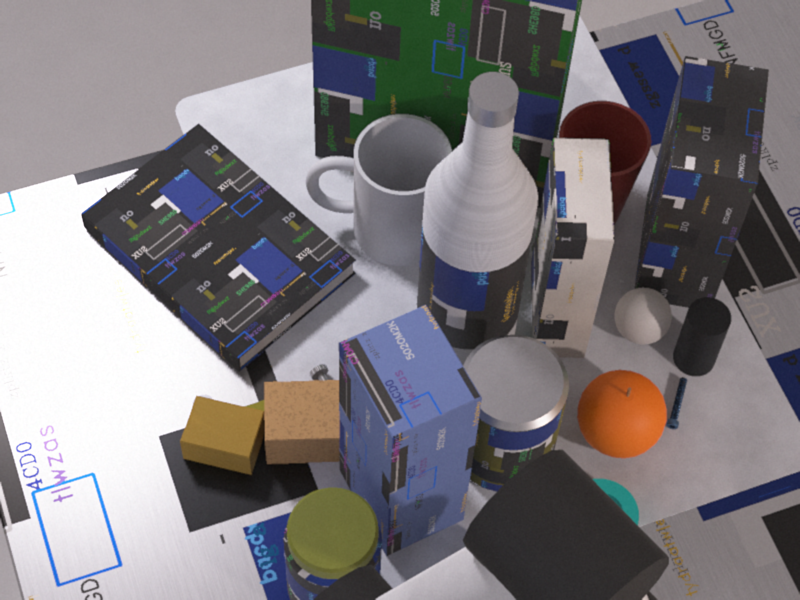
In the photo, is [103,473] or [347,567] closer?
[347,567]

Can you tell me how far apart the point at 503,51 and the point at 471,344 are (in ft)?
0.696

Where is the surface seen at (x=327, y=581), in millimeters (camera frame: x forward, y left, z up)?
(1114, 47, -183)

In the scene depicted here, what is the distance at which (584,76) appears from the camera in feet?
4.709

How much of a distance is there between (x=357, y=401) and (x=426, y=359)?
5.7cm

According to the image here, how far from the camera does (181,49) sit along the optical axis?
7.369 feet

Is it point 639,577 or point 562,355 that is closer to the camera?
point 639,577

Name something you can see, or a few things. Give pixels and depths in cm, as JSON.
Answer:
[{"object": "ball", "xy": [643, 316], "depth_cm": 127.5}]

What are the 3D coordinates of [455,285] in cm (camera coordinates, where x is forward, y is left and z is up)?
(118.3, -3.8, 1.0)

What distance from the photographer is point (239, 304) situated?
4.242 ft

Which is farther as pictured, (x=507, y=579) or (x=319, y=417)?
(x=319, y=417)

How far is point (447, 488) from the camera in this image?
3.820 feet

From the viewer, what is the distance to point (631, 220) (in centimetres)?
136.5

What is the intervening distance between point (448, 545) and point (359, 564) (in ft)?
0.436

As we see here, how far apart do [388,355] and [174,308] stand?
0.931 ft

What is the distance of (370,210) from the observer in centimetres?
128.5

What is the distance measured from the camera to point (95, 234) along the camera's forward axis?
133.6 centimetres

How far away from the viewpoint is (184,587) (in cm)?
120.2
